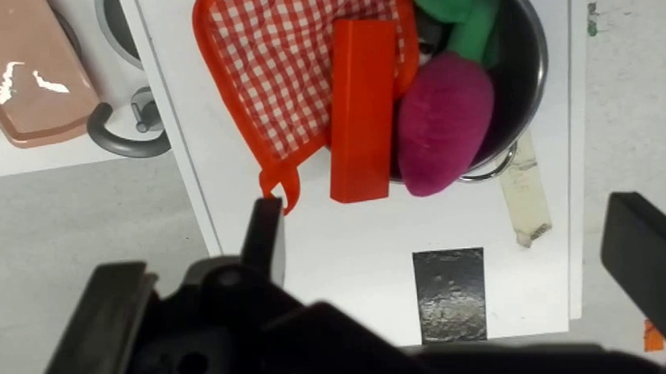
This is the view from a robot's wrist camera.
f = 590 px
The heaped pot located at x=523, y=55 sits two hundred eighty-seven millimetres from the camera.
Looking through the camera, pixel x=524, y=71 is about two hundred ninety millimetres away.
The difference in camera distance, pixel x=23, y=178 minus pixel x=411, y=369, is one thousand three hundred three millimetres.
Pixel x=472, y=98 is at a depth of two hundred eighty-one millimetres.
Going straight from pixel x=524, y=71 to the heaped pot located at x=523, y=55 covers eight millimetres.
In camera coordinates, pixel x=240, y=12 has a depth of two hundred fifty-four millimetres.
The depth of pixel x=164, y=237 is one thousand four hundred fifty-nine millimetres.
